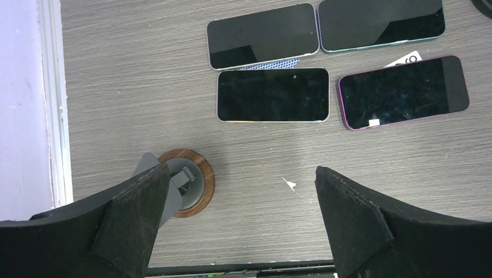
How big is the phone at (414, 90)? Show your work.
Real size: about 14.8 cm
Edge pixels: (341, 104), (464, 81)
Size in the image = sqrt((464 - 341)^2 + (104 - 81)^2) = 125 px
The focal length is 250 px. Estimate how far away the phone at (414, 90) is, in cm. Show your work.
Distance = focal length * real size / size in the image = 250 * 14.8 / 125 = 29.6 cm
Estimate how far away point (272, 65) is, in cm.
33.7
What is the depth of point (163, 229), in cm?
34.9
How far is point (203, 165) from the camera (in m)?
0.34
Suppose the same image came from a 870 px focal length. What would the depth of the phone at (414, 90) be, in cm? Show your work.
Distance = focal length * real size / size in the image = 870 * 14.8 / 125 = 103.0 cm
